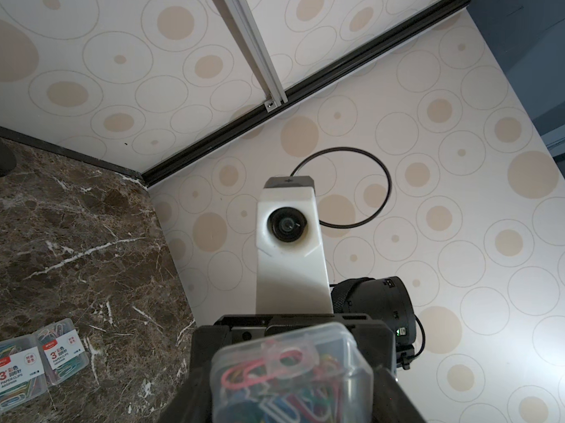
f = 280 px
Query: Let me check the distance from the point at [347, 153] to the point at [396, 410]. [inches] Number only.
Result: 27.6
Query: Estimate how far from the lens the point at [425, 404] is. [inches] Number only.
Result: 24.9
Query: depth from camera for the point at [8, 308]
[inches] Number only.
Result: 14.2
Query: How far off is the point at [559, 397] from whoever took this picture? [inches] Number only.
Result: 22.6
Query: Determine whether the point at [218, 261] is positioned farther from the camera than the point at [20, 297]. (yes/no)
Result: Yes
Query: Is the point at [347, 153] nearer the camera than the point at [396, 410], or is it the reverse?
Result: point at [396, 410]
